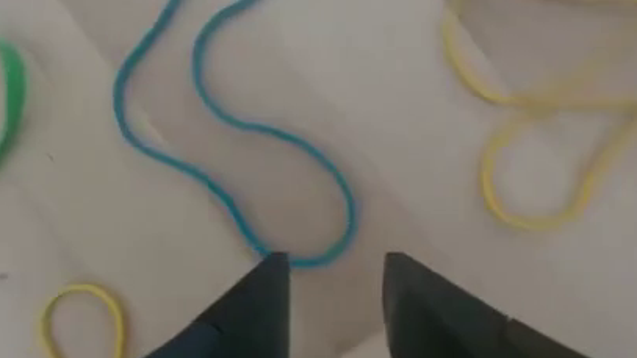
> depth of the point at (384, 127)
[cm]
15.5 centimeters
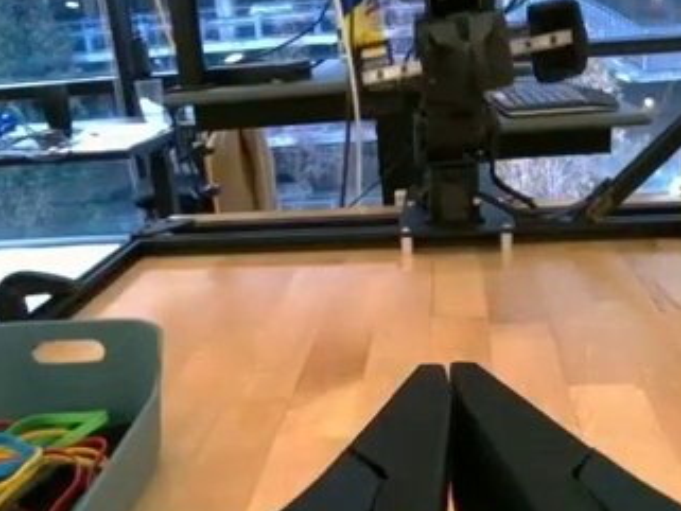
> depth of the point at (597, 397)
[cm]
44.2 centimeters
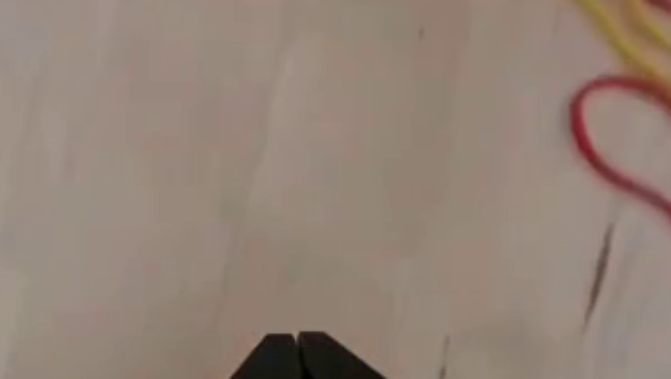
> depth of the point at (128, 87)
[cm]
19.7 centimeters
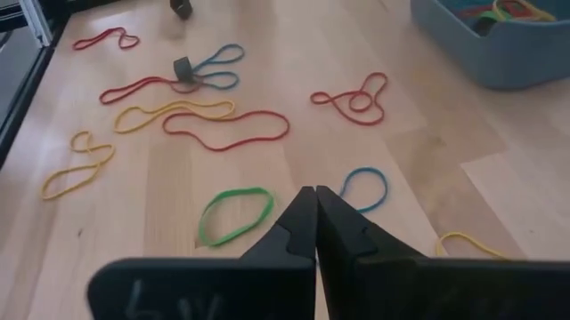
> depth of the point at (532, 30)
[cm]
21.6 centimeters
